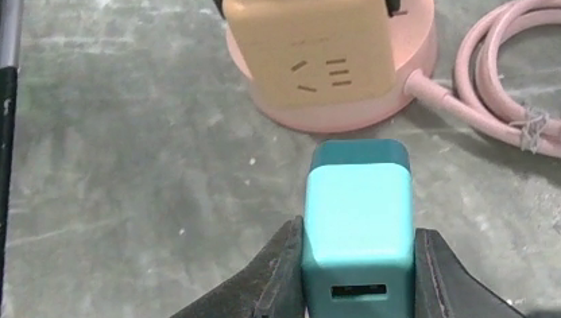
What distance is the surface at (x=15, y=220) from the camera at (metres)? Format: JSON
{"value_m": 0.299}
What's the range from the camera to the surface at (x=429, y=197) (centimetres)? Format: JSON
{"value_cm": 24.8}
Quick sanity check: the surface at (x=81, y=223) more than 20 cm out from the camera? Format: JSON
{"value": true}
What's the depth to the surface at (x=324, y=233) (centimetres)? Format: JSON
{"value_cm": 13.1}
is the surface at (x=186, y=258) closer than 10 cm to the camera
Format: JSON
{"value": false}
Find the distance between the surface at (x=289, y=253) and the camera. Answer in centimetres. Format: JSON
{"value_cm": 12.3}
